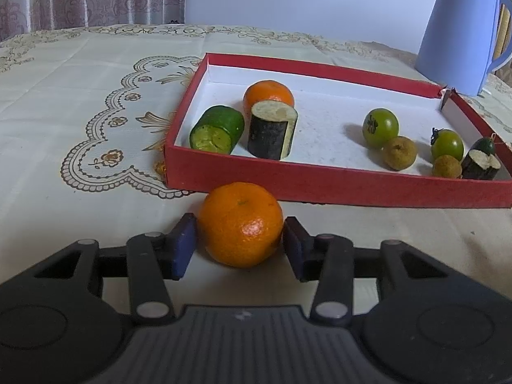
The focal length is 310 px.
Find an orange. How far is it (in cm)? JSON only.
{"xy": [238, 218], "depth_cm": 13.3}
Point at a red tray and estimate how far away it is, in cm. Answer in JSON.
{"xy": [325, 87], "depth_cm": 33.9}
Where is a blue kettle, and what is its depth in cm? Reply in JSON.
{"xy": [456, 50], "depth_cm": 43.9}
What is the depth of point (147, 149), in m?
0.23
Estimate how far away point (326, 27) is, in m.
1.09
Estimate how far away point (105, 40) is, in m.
0.47
